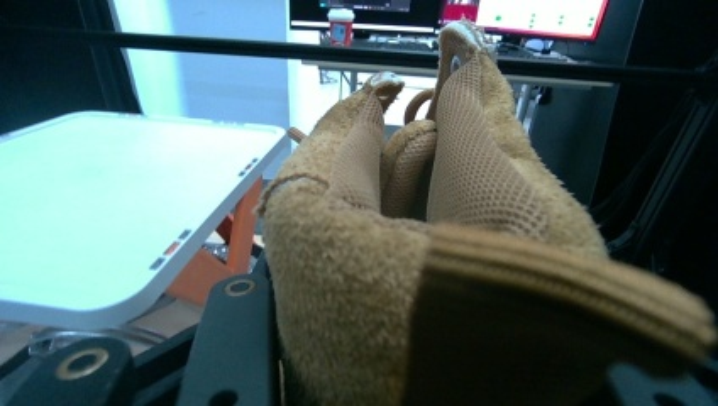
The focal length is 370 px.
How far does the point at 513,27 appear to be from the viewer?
1413 mm

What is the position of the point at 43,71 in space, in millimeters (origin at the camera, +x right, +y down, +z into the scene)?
(-1059, -440, 1229)

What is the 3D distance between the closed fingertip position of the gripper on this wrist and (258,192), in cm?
21.3

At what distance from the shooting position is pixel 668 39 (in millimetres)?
1062

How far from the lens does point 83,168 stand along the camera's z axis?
28.6 centimetres

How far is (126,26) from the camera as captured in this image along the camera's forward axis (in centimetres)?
150.2

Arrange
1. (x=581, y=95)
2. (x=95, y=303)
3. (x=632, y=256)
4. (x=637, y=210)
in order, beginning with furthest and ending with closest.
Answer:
(x=581, y=95)
(x=637, y=210)
(x=632, y=256)
(x=95, y=303)

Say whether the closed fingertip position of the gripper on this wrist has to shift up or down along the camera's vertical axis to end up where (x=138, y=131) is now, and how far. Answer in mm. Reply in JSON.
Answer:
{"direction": "up", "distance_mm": 76}

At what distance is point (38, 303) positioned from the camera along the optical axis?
16.2 centimetres

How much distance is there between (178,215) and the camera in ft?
0.752

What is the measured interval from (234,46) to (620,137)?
1273 mm

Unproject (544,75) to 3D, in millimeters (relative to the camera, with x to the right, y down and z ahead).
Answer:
(478, -327, 939)

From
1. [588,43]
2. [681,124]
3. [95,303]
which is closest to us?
[95,303]

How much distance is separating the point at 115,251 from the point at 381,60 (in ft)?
2.929

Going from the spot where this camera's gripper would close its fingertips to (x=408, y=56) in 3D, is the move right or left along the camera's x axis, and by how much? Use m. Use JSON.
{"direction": "right", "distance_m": 0.123}

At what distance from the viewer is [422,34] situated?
153.3 cm

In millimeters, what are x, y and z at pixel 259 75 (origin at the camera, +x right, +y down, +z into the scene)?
(-426, -552, 1591)

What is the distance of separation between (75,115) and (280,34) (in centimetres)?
128.8

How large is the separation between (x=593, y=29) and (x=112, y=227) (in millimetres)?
1585

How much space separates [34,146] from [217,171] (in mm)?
174

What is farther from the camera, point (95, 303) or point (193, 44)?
point (193, 44)

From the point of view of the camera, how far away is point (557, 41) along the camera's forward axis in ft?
4.503

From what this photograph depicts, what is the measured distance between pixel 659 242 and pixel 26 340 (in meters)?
1.365

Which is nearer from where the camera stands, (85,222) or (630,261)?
(85,222)

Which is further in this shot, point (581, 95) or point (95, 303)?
point (581, 95)

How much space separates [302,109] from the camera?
1.846 meters

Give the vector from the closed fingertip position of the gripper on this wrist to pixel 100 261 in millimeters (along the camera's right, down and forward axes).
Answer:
(-143, 24, 77)
